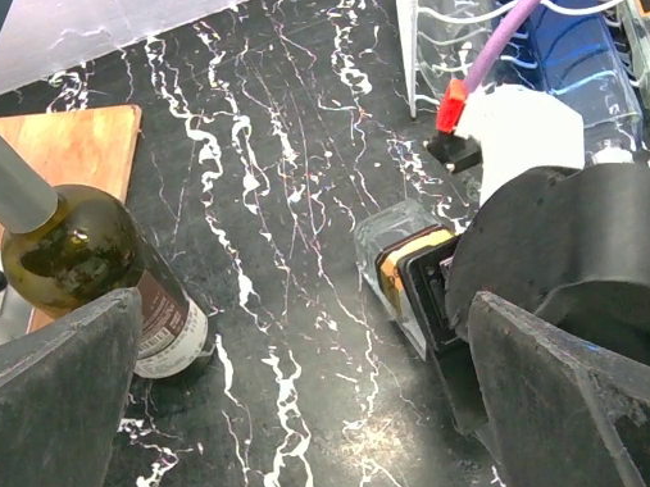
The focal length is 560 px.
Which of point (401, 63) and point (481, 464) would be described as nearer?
point (481, 464)

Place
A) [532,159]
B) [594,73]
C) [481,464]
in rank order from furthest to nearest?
[594,73]
[481,464]
[532,159]

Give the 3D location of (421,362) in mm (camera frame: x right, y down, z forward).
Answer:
(75, 92, 434)

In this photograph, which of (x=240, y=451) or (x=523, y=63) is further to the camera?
(x=523, y=63)

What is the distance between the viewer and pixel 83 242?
0.28m

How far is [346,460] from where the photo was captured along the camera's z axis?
1.334ft

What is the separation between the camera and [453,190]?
1.649 feet

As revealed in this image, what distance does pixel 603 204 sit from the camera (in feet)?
0.46

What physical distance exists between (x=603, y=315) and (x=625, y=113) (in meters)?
0.36

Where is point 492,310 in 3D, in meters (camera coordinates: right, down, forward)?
(0.040, 0.016, 0.134)

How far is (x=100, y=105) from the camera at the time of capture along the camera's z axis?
603 mm

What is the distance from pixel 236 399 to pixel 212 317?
7.4 cm

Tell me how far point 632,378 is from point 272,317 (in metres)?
0.39

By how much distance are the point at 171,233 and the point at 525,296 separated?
417 mm

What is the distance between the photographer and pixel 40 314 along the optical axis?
18.67 inches

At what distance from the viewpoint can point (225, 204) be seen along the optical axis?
0.52 metres

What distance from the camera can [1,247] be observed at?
28.1 centimetres

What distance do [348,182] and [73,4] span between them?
1.185 feet

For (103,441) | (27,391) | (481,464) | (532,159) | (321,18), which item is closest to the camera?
(27,391)

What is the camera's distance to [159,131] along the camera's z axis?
576 mm

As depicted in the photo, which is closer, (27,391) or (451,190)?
(27,391)

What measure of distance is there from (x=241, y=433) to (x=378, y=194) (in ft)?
0.78

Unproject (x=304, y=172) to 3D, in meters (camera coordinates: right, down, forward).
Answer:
(-0.020, -0.068, 0.531)
